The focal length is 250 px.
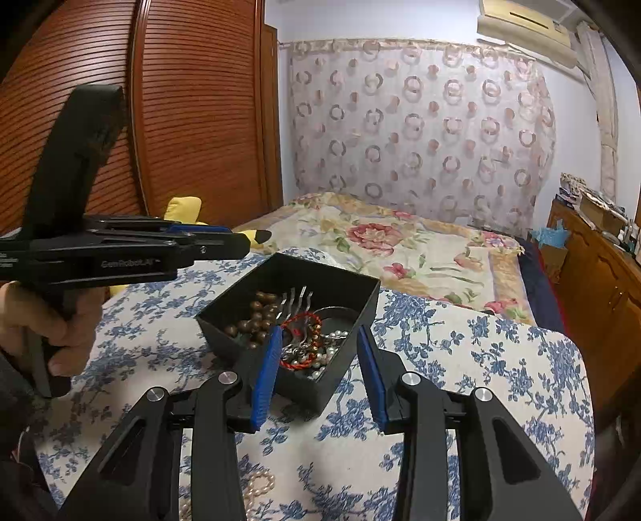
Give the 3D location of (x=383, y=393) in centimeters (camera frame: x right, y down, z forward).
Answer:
(2.1, 4.0, 7.1)

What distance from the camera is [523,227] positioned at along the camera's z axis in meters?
1.475

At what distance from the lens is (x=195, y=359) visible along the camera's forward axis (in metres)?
0.225

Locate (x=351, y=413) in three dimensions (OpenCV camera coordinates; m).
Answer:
(0.026, 0.117, 0.178)

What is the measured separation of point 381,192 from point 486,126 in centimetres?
107.7

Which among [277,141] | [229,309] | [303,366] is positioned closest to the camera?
[303,366]

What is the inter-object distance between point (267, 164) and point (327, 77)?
44.12 inches

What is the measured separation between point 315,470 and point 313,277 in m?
0.193

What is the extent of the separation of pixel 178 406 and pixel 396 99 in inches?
83.25

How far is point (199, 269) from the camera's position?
0.372 metres

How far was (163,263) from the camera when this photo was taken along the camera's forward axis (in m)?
0.096

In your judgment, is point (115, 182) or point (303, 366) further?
point (115, 182)

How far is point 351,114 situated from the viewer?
1739 millimetres

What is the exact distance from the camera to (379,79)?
1485 mm

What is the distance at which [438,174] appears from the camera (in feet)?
5.528

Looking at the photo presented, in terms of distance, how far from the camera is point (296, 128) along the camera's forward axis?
1997mm

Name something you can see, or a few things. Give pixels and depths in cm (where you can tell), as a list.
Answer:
- red cord bracelet (303, 341)
- brown wooden bead bracelet (256, 306)
- slatted wooden wardrobe (192, 120): 77.9 cm
- black jewelry box (353, 289): 25.2 cm
- pearl strand (256, 489)

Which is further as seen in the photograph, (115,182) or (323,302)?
(115,182)
